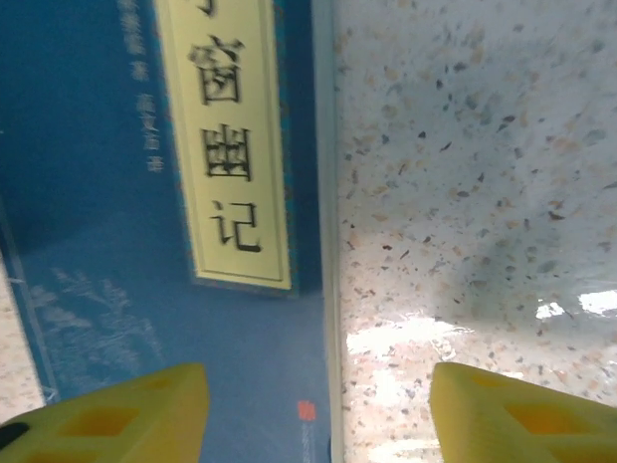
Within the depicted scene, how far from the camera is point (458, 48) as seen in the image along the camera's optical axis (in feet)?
0.280

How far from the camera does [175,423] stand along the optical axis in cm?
7.5

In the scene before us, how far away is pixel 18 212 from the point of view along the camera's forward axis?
13.7 centimetres

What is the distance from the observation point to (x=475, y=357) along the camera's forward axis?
0.347 ft

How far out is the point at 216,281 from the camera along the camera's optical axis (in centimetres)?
12.0

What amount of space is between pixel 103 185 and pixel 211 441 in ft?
0.325

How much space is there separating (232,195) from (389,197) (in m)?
0.043

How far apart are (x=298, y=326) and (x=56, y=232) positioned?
9.0 cm

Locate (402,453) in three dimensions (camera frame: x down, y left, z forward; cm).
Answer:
(7.2, -3.0, 12.3)

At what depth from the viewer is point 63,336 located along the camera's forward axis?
0.488 feet

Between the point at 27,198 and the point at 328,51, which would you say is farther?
the point at 27,198

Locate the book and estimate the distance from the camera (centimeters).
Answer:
(93, 213), 12.6 centimeters

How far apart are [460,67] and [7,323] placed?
0.201 m

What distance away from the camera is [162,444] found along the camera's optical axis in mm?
69

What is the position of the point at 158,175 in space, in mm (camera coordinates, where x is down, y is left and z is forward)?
(-16, 43, 113)

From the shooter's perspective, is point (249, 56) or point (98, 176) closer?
point (249, 56)

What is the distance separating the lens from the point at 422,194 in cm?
9.7

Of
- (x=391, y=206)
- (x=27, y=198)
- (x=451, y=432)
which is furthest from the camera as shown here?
(x=27, y=198)
